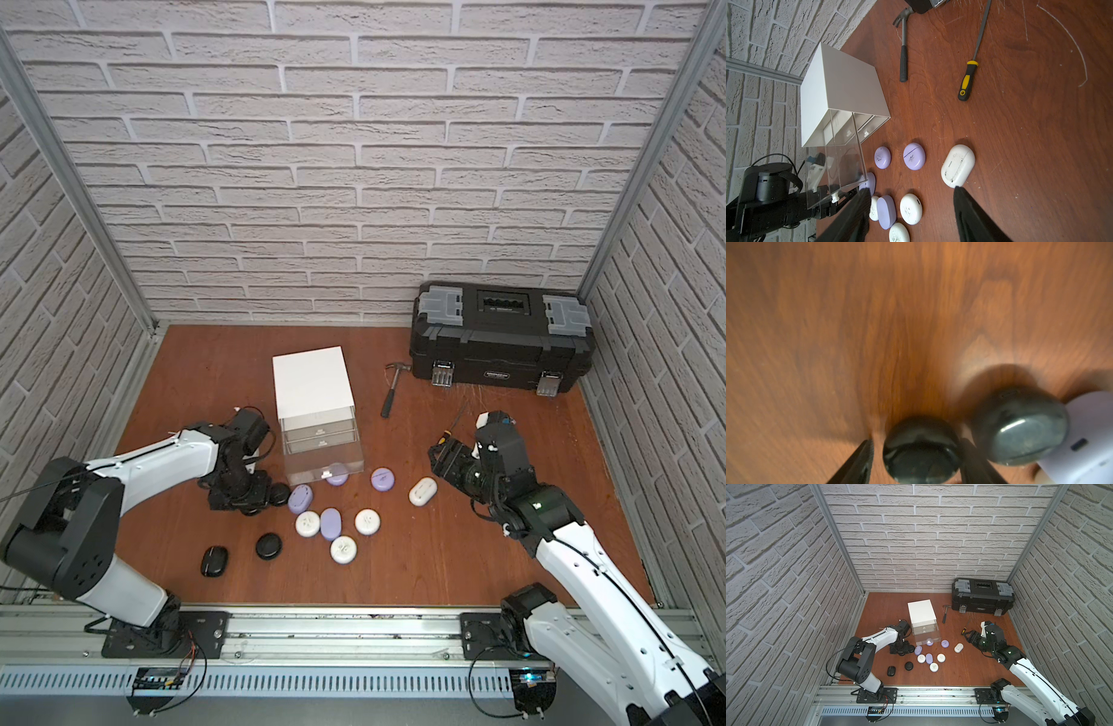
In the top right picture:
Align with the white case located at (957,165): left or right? right
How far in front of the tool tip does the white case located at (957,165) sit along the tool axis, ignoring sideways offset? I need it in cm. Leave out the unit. 9.2
